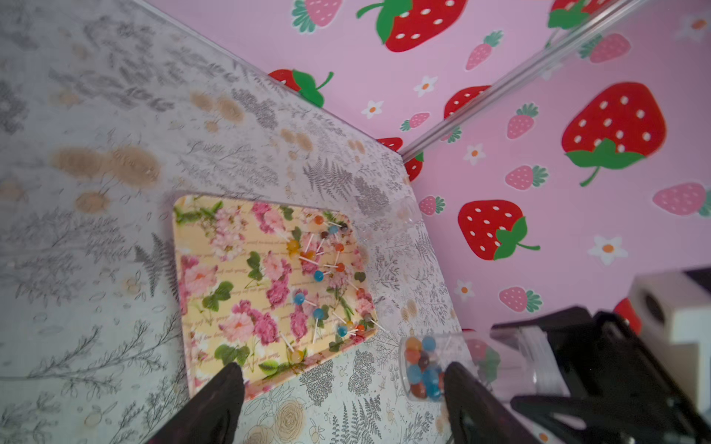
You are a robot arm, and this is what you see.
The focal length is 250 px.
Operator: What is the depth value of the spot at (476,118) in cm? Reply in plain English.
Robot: Roughly 78.1 centimetres from the viewpoint.
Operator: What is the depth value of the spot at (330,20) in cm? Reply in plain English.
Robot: Roughly 45.1 centimetres from the viewpoint.
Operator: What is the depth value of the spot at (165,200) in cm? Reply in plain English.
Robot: Roughly 27.4 centimetres from the viewpoint.
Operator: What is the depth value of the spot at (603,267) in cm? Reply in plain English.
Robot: Roughly 57.0 centimetres from the viewpoint.
